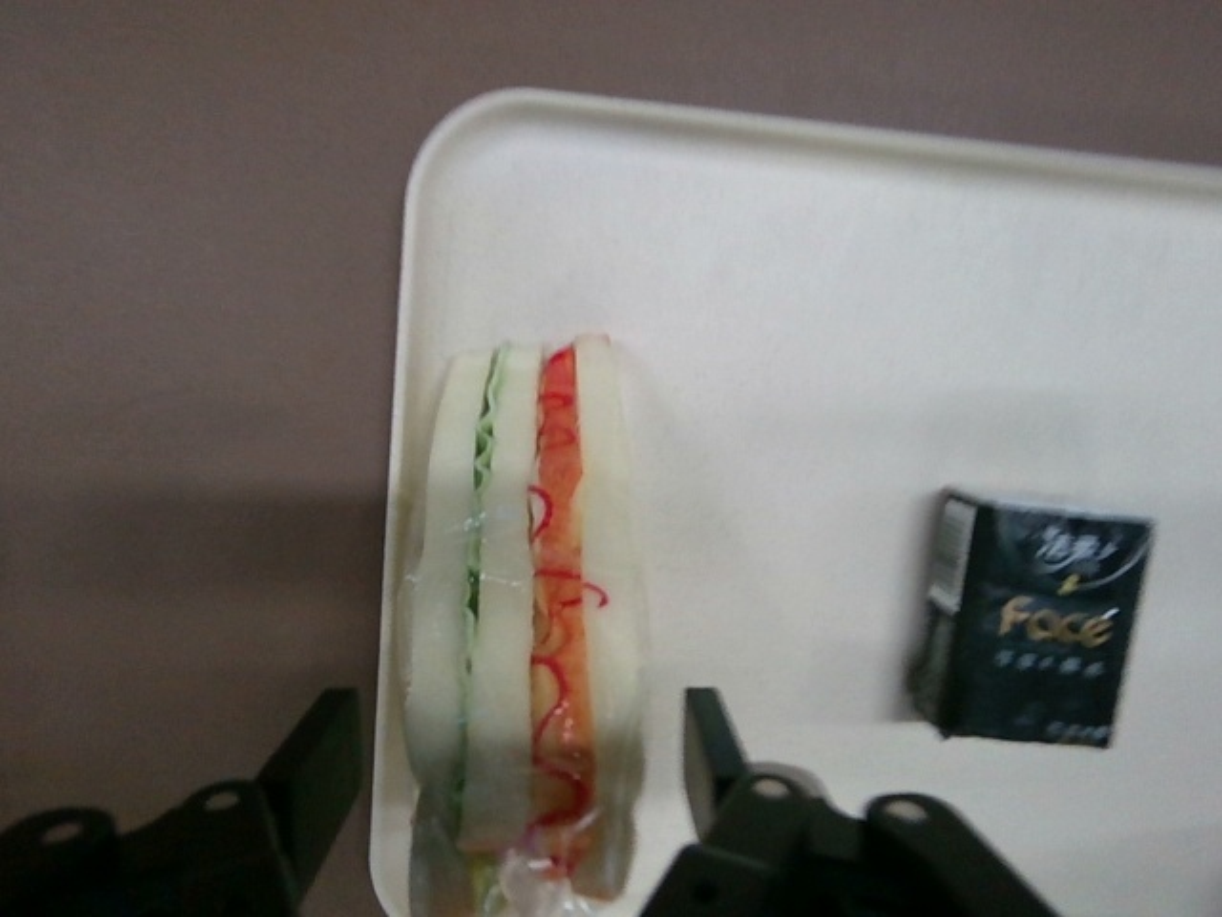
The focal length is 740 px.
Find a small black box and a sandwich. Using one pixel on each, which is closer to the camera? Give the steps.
Small black box: pixel (1039, 614), depth ≈ 21.0 cm
Sandwich: pixel (526, 631), depth ≈ 15.6 cm
Comparison: 15.6 < 21.0
Closer: sandwich
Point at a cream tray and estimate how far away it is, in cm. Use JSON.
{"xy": [802, 346], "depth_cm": 22.7}
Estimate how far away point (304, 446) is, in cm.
22.5
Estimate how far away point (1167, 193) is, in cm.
22.7
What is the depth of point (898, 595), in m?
0.238
